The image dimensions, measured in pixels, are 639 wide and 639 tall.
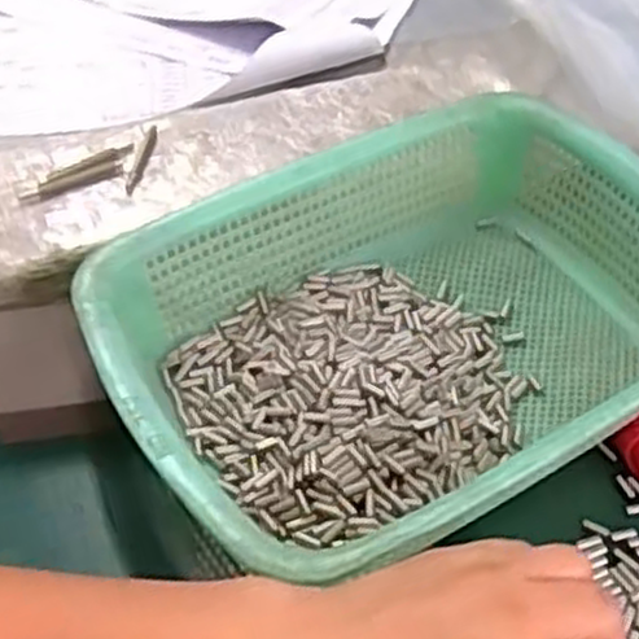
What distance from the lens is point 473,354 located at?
1.756ft

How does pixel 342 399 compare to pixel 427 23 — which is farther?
pixel 427 23

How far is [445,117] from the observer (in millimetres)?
562

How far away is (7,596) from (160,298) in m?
0.192

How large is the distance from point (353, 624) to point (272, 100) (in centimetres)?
38.8

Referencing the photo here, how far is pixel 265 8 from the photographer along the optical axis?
77.7 cm

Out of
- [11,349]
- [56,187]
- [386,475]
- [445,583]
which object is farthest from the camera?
[56,187]

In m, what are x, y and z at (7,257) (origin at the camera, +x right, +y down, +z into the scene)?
(-0.165, -0.033, 0.540)

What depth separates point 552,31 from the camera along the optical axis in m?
0.779

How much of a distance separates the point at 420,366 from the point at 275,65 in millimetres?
289

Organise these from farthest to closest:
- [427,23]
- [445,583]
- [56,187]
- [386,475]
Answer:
[427,23] > [56,187] > [386,475] > [445,583]

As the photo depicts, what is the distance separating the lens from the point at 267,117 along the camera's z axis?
0.629 m

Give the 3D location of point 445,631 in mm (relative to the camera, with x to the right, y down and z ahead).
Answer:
(43, 107, 334)

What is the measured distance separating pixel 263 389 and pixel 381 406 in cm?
6.1

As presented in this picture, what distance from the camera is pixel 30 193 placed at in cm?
57.6

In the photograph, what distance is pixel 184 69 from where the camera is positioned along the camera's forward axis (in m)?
0.735

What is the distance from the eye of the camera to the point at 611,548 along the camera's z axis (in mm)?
461

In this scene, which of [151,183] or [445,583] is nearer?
[445,583]

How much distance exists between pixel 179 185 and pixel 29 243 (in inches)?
3.59

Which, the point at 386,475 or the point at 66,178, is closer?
the point at 386,475

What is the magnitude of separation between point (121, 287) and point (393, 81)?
26.9 cm

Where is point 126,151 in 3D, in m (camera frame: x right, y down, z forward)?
(-0.114, -0.100, 0.602)

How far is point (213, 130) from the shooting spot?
61.9 centimetres
